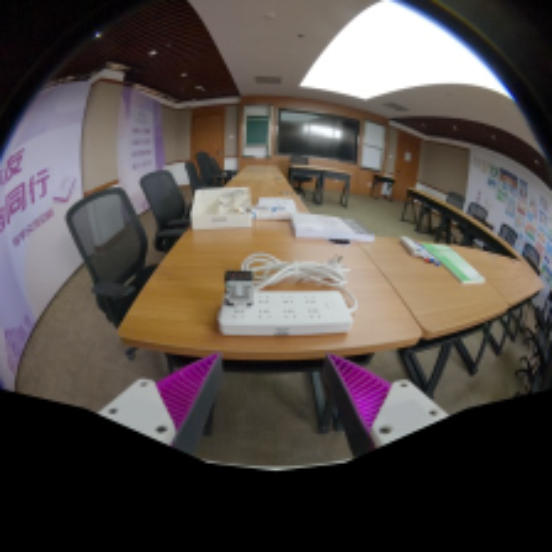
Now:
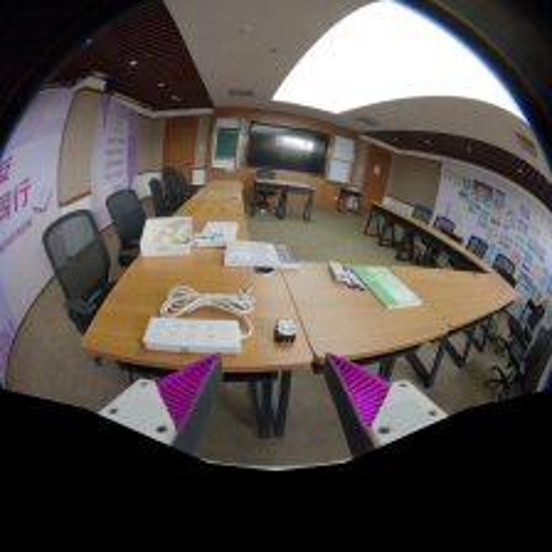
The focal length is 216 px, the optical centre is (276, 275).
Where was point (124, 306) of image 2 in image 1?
[179, 282]
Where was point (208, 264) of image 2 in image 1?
[275, 236]
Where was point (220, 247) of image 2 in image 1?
[283, 220]
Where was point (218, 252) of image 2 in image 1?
[282, 225]
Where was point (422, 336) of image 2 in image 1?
[492, 311]
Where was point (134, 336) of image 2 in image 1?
[199, 319]
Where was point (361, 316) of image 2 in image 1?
[445, 290]
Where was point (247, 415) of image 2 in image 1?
[304, 407]
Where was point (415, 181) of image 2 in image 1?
[445, 167]
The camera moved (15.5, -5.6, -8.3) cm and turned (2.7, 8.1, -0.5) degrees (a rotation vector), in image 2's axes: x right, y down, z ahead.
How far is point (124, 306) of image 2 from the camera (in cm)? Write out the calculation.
Match in image 1: (179, 282)
Lens distortion: too large to triangulate
Estimated depth ≈ 49.8 cm
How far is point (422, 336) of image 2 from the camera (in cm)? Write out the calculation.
Match in image 1: (492, 311)
Lens distortion: too large to triangulate
Estimated depth ≈ 55.2 cm
